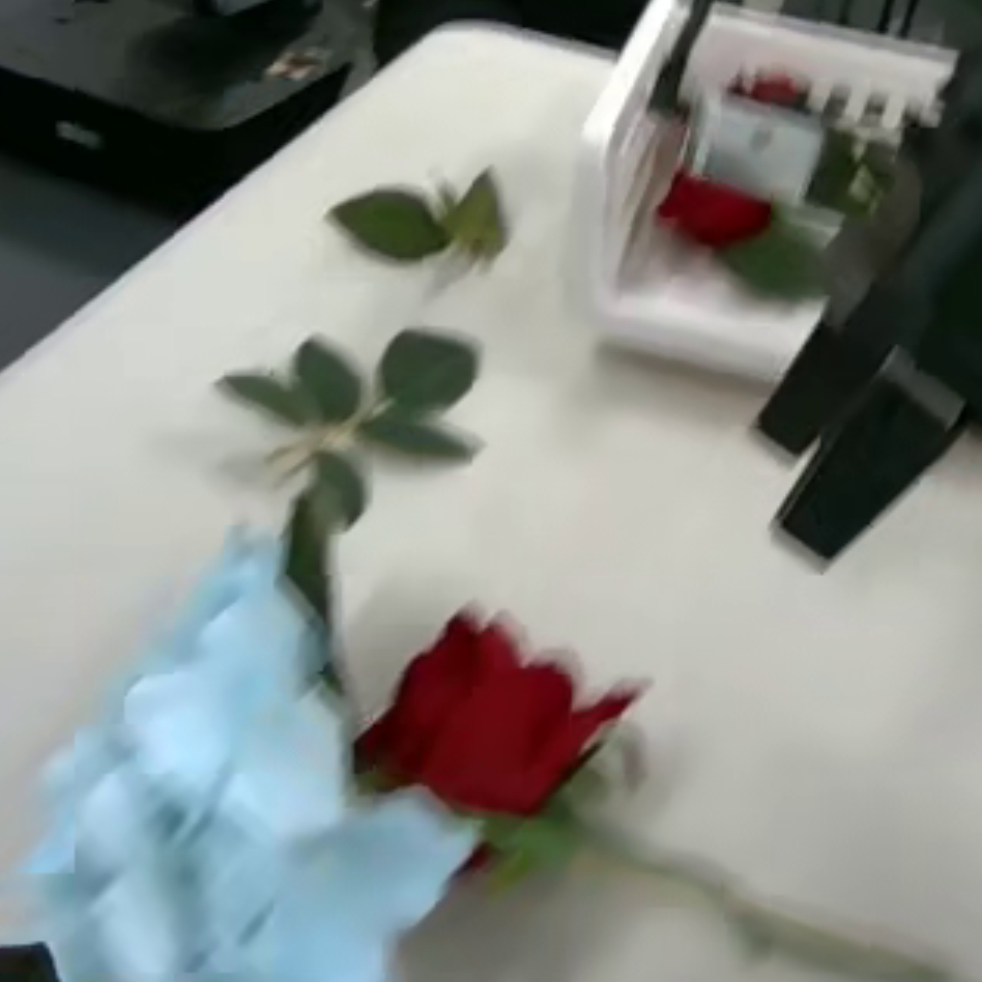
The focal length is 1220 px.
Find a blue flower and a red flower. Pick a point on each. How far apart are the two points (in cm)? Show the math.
Blue flower: at (215, 884), depth ~ 28.8 cm
Red flower: at (473, 719), depth ~ 38.2 cm
Difference in the image plane ~ 5.2 cm
Depth difference = 38.2 - 28.8 = 9.4 cm
Total distance = sqrt(difference in the image plane**2 + depth difference**2) = sqrt(5.2**2 + 9.4**2) = 10.7 cm
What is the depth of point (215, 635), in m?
0.318
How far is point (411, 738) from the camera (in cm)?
38.3
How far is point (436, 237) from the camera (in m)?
0.718
